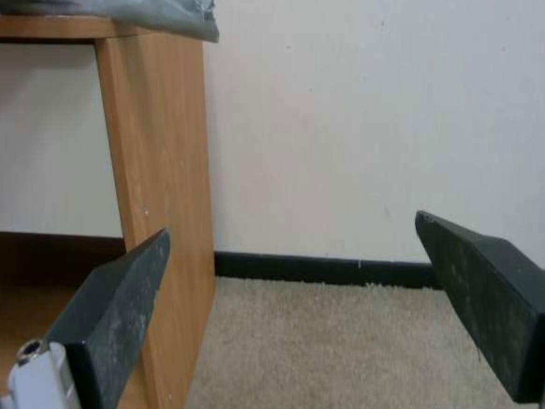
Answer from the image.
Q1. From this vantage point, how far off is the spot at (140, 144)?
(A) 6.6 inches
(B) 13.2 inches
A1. (B)

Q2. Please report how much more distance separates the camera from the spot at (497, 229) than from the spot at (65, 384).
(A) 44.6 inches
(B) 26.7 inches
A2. (B)

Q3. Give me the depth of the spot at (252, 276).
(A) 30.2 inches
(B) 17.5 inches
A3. (A)

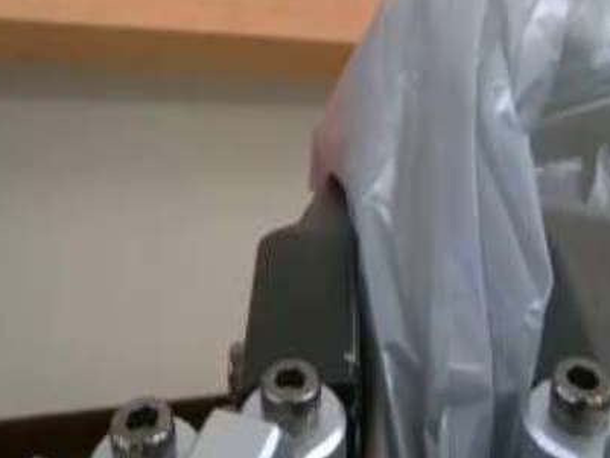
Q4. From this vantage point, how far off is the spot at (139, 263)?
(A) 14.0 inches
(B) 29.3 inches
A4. (A)

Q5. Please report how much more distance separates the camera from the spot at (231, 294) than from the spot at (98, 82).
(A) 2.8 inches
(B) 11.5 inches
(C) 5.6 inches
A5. (A)

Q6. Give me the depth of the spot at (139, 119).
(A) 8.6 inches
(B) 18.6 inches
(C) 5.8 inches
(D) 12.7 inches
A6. (D)

